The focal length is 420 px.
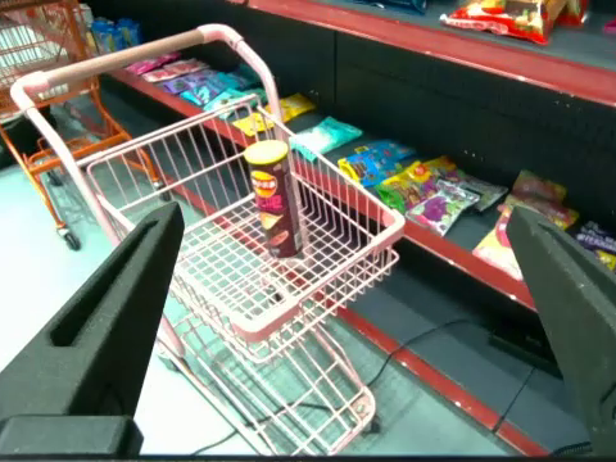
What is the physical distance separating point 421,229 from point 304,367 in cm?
58.0

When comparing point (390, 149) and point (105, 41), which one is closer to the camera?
point (390, 149)

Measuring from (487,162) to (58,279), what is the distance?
1655 mm

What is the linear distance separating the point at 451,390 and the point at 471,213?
47.6cm

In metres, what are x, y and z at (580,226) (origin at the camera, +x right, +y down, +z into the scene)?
(0.600, -0.010, 0.910)

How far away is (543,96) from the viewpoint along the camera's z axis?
89.6 cm

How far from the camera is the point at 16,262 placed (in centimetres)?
180.0

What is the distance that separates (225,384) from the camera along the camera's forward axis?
1.23 m

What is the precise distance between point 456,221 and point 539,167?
0.25 metres

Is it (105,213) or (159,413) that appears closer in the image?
(105,213)

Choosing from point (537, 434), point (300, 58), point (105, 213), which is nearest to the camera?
point (105, 213)

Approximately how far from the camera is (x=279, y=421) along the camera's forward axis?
3.746ft

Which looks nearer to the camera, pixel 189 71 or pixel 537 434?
pixel 537 434

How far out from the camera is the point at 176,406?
3.918 ft

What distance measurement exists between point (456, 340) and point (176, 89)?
4.037 ft

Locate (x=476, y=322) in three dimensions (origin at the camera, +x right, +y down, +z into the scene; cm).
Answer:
(48.8, 26.6, 120.3)

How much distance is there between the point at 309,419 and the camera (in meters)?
1.15

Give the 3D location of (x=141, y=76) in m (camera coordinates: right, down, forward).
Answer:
(-0.621, -0.577, 1.584)

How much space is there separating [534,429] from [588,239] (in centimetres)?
48.8

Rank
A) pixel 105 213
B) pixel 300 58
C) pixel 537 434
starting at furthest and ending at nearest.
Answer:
pixel 300 58 → pixel 537 434 → pixel 105 213

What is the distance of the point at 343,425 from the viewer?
1.10m

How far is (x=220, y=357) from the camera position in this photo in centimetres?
129.5

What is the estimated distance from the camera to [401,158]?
44.71 inches
